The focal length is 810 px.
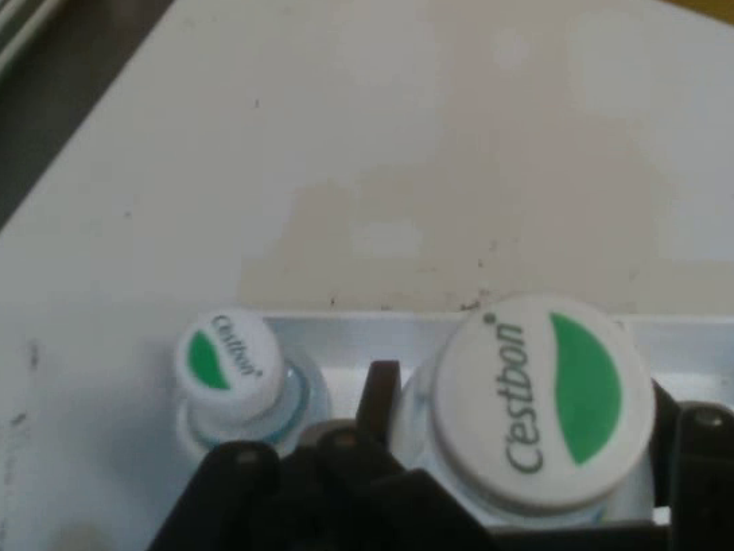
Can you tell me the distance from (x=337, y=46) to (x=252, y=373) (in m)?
0.34

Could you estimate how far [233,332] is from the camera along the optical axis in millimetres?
257

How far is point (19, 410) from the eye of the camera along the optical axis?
0.44 m

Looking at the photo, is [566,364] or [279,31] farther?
[279,31]

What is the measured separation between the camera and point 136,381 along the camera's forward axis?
0.45m

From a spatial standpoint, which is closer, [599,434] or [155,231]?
[599,434]

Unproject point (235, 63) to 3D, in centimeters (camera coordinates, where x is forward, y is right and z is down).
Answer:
(53.5, -8.7, -14.0)

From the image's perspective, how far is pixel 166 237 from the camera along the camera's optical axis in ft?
1.59

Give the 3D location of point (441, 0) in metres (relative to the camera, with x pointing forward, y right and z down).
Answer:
(0.558, 0.051, -0.189)

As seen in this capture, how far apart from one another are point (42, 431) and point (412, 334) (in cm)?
20.6

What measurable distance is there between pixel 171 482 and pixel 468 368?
1.046 ft

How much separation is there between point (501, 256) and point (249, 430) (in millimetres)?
246

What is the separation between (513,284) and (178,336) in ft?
0.64

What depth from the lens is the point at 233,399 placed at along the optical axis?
0.826ft

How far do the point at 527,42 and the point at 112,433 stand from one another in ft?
1.17

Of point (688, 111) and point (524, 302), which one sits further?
point (688, 111)

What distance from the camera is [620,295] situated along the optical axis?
1.544 ft

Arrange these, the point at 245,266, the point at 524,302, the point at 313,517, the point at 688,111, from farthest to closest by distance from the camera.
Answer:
the point at 688,111 > the point at 245,266 > the point at 524,302 > the point at 313,517

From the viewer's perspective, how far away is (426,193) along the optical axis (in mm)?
497

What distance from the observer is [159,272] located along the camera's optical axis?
1.556 ft

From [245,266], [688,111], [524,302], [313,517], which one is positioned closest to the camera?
[313,517]

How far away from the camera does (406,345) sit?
414 mm

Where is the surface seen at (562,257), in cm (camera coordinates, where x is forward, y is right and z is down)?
(47.9, 11.4, -1.0)
